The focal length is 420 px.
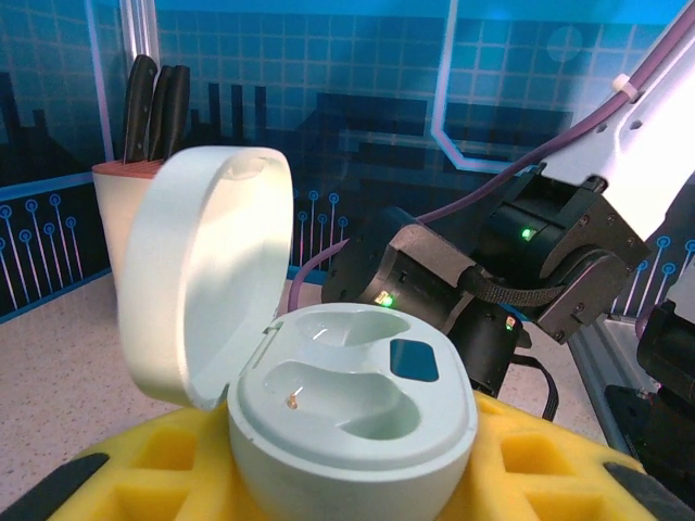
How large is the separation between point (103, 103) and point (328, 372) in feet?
2.500

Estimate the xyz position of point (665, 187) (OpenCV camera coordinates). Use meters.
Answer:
(0.172, -0.039, 0.226)

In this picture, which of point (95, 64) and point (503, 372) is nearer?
point (503, 372)

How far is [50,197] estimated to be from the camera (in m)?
0.607

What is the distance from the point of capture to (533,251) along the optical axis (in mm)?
230

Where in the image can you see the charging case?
(350, 429)

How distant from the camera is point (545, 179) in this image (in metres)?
0.255

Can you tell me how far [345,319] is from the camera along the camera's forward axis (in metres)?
0.095

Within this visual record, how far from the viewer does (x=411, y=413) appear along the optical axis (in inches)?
2.42

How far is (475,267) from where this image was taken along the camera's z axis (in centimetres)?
22.5

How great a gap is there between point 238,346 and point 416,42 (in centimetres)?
63.1

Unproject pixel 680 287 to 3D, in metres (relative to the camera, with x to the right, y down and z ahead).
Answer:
(0.270, 0.022, 0.339)

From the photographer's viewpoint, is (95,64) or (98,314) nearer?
(98,314)

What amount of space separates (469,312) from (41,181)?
0.626 meters

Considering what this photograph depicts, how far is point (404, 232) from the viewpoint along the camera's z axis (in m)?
0.207

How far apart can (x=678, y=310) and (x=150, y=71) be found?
597 mm

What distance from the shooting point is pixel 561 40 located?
1.846ft

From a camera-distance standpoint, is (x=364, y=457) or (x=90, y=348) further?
(x=90, y=348)
